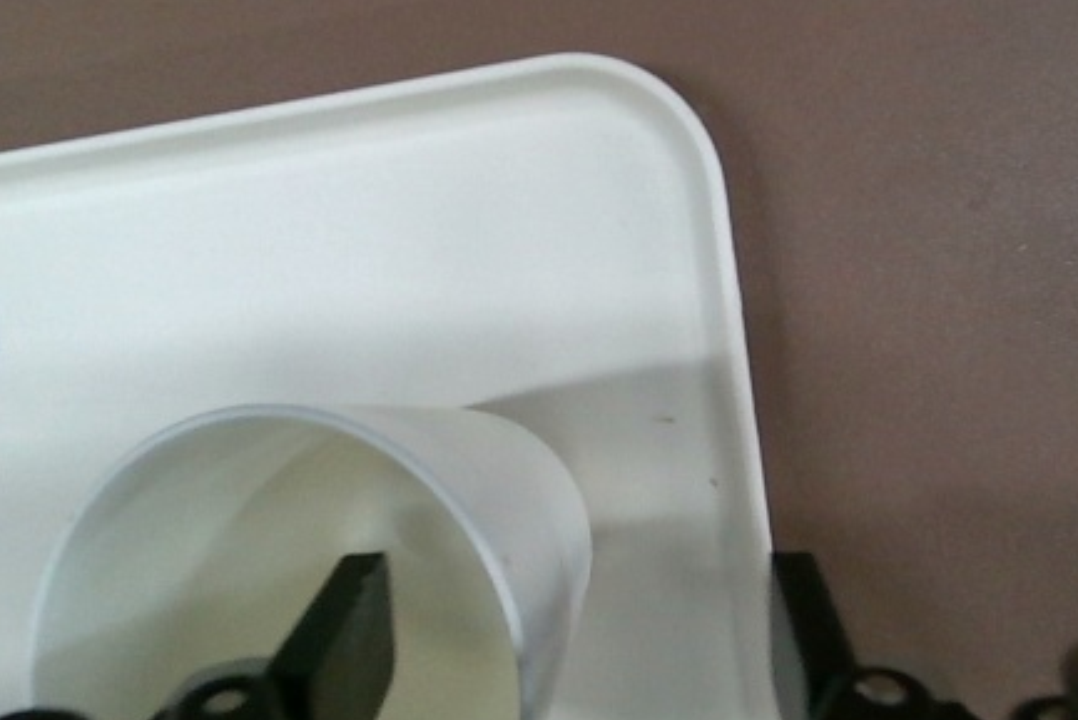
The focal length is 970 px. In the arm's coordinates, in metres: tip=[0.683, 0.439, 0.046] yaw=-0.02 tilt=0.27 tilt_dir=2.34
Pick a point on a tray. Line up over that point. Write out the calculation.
Tray: at (334, 235)
Where the gripper would land: (575, 589)
Error right in the image ≈ -0.067 m
Error up in the image ≈ 0.065 m
Image right, in the arm's axes = (cos(yaw), sin(yaw)) = (cos(-0.02), sin(-0.02)) = (1.000, -0.020)
Image up, in the arm's axes = (-sin(yaw), cos(yaw)) = (0.020, 1.000)
Move = error right * image right + error up * image up = -0.067 * (1.000, -0.020) + 0.065 * (0.020, 1.000) = (-0.066, 0.066) m
New position = tip + move = (0.683, 0.439) + (-0.066, 0.066) = (0.617, 0.505) m
Length of the move = sqrt((-0.066)^2 + 0.066^2) = 0.093 m
Lined up to begin with (within 0.02 m)? 0.093 >= 0.02, so no
